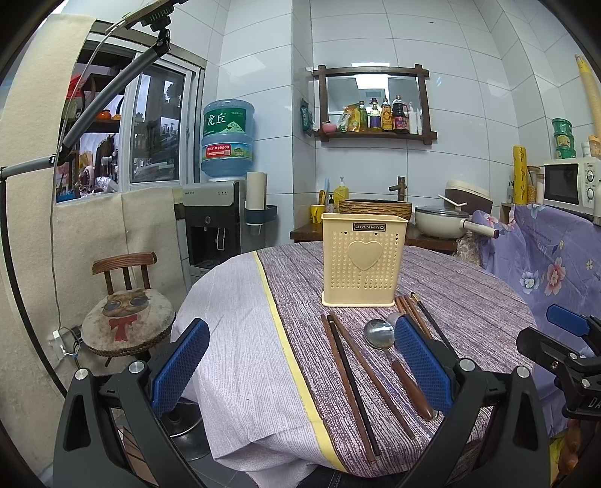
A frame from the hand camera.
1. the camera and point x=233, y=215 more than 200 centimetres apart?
no
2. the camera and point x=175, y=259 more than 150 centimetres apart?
no
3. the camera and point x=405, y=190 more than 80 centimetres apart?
yes
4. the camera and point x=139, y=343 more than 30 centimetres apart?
yes
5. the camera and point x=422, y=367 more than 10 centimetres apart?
no
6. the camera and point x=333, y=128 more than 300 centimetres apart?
no
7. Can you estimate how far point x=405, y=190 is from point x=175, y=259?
approx. 134.2 centimetres
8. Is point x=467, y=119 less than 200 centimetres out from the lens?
yes
